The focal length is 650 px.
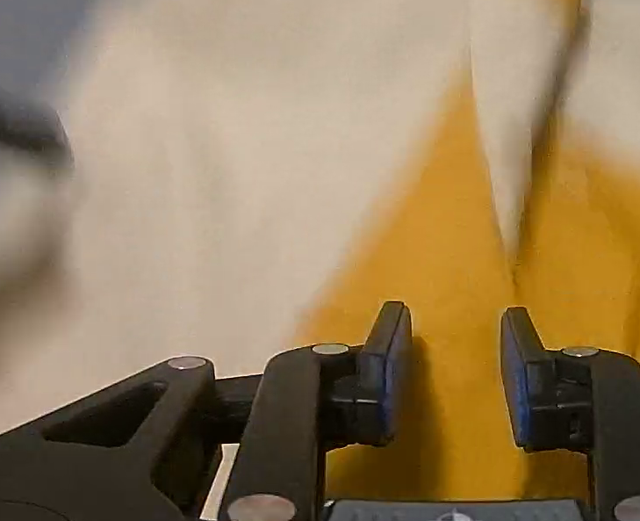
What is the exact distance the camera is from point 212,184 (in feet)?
0.747

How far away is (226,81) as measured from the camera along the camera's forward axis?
25.6 cm

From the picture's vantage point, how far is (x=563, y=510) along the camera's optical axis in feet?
0.192

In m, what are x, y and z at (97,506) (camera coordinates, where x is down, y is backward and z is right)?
(0.026, -0.063, -0.024)

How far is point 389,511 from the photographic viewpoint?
6.2 cm

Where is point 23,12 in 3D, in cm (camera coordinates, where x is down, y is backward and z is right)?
(-25.9, -64.8, -34.7)

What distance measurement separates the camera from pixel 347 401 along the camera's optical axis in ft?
0.315

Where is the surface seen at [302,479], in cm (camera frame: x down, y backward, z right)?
(2.4, -6.9, -0.3)

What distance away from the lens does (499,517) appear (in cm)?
5.9

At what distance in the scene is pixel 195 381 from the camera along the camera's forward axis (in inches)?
3.62

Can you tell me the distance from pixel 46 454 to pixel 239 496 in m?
0.024

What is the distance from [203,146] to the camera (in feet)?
0.787

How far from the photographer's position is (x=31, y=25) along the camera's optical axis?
61.1 centimetres
